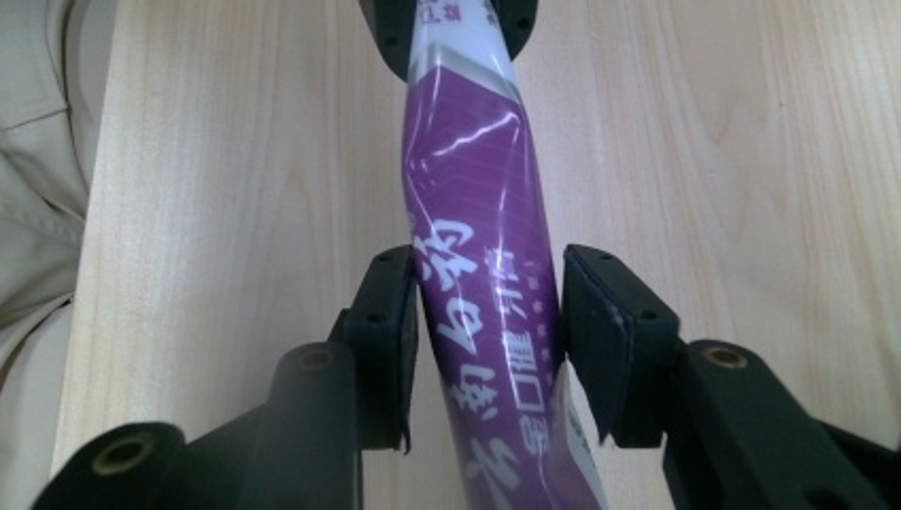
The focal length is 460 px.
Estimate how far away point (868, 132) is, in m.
0.192
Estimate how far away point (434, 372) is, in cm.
15.9
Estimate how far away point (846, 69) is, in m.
0.199
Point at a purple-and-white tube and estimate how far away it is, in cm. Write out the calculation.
Position in the image: (470, 164)
Endpoints: (416, 272), (548, 246)
Apparent span = sqrt((548 - 416)^2 + (272 - 246)^2) = 135 px
True span: about 2.2 cm
Depth = focal length * true span / apparent span = 460 * 2.2 / 135 = 7.5 cm
